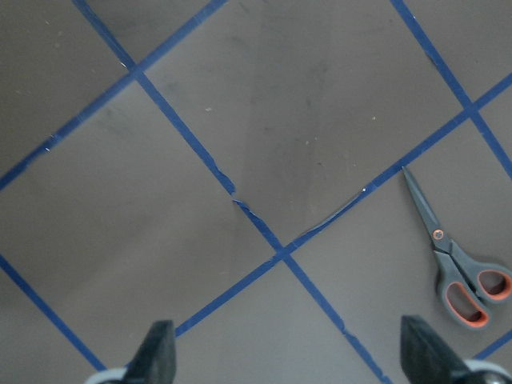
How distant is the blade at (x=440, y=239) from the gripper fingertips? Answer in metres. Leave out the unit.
0.292
